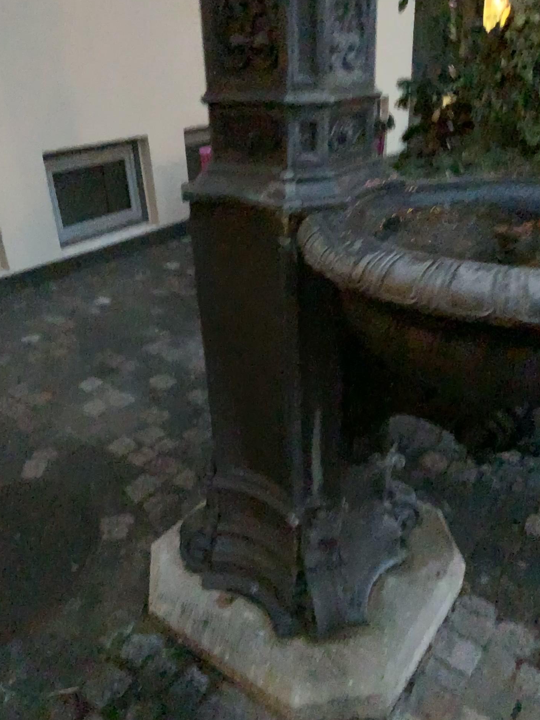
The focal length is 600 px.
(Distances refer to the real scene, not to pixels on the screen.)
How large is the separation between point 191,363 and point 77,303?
925 millimetres

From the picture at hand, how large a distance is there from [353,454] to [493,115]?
1.88 metres

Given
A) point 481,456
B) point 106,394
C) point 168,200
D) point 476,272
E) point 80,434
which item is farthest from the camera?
point 168,200

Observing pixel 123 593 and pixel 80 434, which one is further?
pixel 80 434

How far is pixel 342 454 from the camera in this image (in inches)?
50.3

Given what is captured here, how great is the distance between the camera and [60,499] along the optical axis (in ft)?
6.11

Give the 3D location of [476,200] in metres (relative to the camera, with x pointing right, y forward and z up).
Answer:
(0.39, 1.14, 0.30)

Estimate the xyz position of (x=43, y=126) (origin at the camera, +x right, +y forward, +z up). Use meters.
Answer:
(-1.21, 3.20, 1.24)

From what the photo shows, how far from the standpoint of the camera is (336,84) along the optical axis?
1001 mm

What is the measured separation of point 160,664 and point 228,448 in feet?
1.71

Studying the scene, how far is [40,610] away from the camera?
59.6 inches

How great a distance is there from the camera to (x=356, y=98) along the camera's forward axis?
3.43 ft

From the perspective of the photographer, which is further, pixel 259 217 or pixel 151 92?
pixel 151 92

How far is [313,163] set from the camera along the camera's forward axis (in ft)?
3.32

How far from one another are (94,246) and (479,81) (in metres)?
2.32

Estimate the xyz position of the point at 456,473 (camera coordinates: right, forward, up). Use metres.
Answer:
(0.58, 1.88, -0.35)

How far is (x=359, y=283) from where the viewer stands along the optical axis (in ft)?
2.63

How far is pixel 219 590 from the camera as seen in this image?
1434 millimetres

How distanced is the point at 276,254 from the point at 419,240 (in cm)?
28

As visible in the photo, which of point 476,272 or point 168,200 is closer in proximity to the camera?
point 476,272

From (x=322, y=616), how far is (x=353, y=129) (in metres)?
0.99

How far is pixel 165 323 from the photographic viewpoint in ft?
9.49

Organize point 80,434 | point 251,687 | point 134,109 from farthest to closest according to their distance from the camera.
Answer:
point 134,109 → point 80,434 → point 251,687
